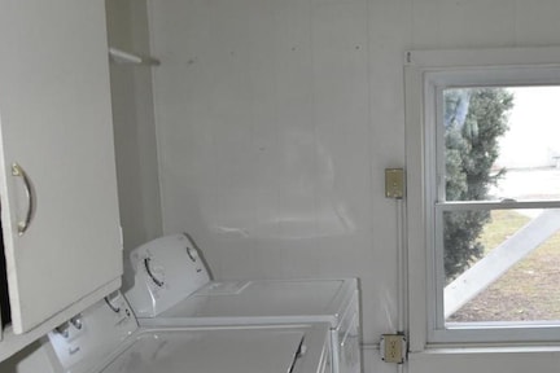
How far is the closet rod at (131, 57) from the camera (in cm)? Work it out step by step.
Edges: (108, 53), (159, 65)
True size ≈ 14.6 cm
Size in the image = √((159 − 108)² + (65 − 53)²) = 52 px
Focal length ≈ 780 px
Distance from the camera = focal length × true size ÷ size in the image = 780 × 14.6 ÷ 52 = 219.0 cm
